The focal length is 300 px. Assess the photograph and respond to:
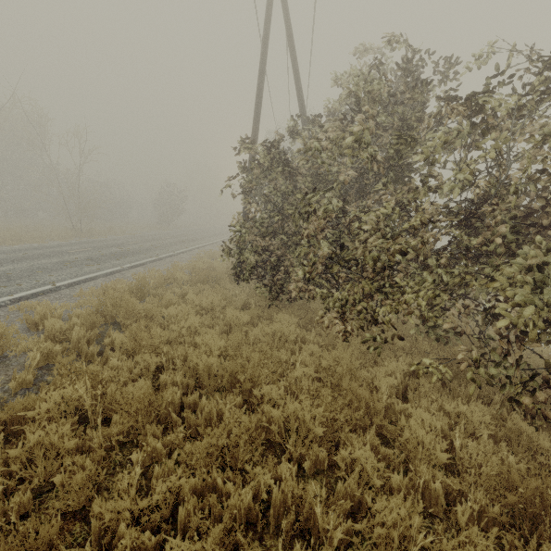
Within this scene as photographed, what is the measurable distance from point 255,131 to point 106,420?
952 centimetres

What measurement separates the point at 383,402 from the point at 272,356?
2003 millimetres

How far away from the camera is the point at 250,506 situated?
8.85 ft

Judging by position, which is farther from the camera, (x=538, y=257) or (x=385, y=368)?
(x=385, y=368)

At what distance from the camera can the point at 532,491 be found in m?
2.52

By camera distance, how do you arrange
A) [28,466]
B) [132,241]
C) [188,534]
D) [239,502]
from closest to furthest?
[188,534] < [239,502] < [28,466] < [132,241]

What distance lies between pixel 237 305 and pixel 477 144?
6.42 metres

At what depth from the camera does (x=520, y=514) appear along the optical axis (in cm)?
295

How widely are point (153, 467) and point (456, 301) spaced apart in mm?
5279

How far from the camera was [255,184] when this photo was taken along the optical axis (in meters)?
7.22

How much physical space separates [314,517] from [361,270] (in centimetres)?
332

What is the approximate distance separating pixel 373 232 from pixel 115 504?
15.5ft

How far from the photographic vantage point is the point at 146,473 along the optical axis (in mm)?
3182

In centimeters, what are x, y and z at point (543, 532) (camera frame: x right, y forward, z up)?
(226, 246, -216)

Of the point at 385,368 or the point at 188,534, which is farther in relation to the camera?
the point at 385,368

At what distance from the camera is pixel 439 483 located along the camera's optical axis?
9.18ft

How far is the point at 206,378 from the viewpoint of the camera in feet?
14.9

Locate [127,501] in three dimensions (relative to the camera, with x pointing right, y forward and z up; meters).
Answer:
(-1.19, 2.42, -1.82)

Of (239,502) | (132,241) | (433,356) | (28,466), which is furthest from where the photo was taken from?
(132,241)

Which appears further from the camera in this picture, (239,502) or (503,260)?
(503,260)

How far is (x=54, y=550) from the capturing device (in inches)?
88.5

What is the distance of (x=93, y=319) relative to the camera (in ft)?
19.0
